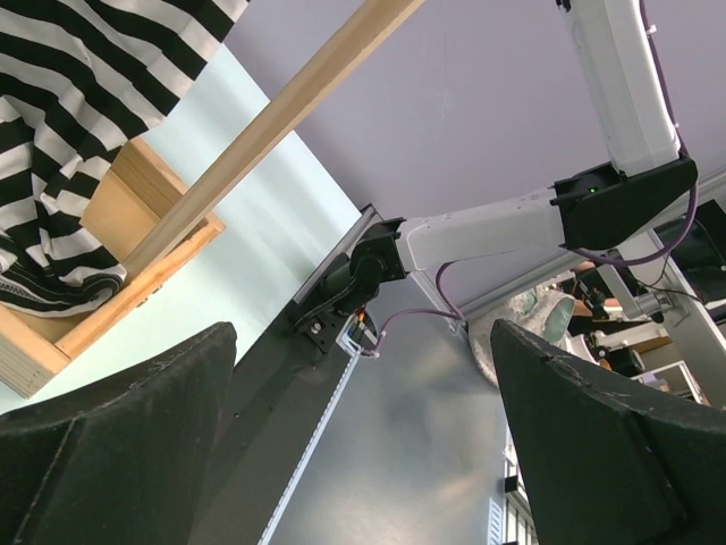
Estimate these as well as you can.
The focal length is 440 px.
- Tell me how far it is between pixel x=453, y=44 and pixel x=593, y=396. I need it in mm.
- 782 millimeters.
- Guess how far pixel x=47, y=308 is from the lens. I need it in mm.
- 352 millimeters.
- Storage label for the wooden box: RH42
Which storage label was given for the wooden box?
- The wooden box's storage label is RH42.
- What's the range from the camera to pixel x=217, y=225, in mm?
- 481 millimeters.
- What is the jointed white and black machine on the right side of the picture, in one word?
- Robot
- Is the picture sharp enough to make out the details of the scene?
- Yes, the scene is mostly clear, with the main objects in reasonably good focus.
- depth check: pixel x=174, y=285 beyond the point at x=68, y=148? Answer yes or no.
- Yes.
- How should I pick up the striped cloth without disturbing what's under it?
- Pinch a loose fold of the cloth and lift it gently so it doesn't snag on the wooden edges.
